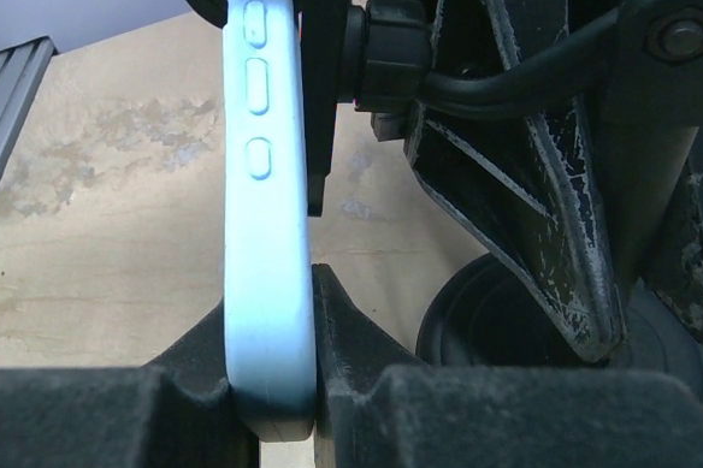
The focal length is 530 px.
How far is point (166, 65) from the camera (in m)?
0.449
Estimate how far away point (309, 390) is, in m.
0.070
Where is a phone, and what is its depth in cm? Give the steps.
Location: (269, 285)
Endpoints: (225, 208), (306, 204)
Apparent size = √((306 − 225)² + (208 − 204)²) = 81 px
Physical size ≈ 1.2 cm
Depth = focal length × physical size ÷ apparent size = 530 × 1.2 ÷ 81 = 7.9 cm
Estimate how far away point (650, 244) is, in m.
0.130
